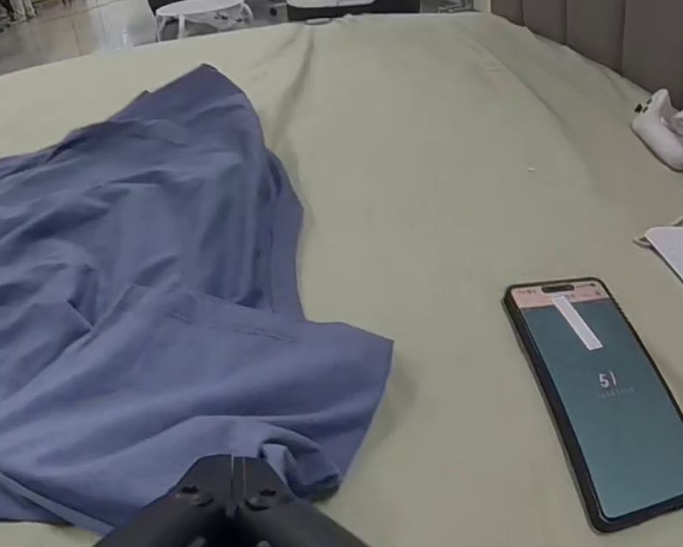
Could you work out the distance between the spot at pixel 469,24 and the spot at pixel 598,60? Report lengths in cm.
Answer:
The distance is about 32.9cm.
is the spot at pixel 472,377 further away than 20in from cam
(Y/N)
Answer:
N
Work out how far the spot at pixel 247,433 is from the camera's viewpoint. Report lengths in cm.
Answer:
The spot at pixel 247,433 sits about 18.9cm away.
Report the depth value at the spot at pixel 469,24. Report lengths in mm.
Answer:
Depth: 973mm.
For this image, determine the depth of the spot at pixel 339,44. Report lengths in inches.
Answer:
33.1in from the camera.
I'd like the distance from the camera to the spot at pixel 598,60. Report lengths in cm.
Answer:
That's 75.2cm.
